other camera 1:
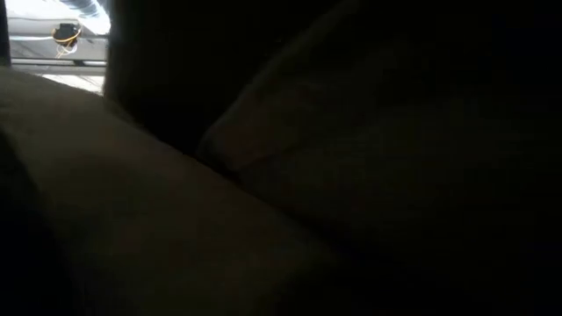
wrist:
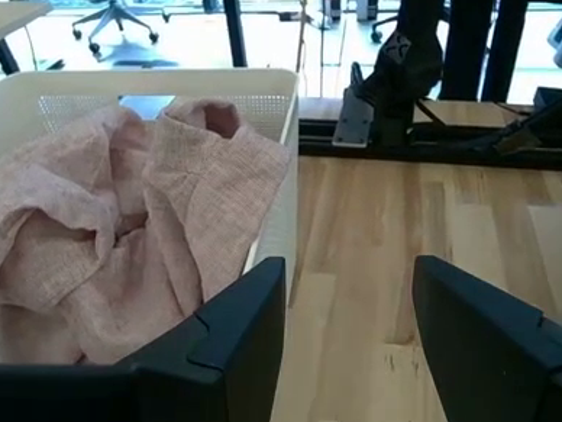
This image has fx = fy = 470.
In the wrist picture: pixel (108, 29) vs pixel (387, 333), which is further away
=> Pixel (108, 29)
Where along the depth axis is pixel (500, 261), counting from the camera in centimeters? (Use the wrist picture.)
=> 52.6 centimeters
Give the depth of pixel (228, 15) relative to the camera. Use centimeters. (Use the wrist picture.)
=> 214.6 centimeters
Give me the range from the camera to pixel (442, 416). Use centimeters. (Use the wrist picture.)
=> 40.0 centimeters
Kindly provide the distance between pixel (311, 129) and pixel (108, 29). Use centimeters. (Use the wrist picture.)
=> 298.0 centimeters
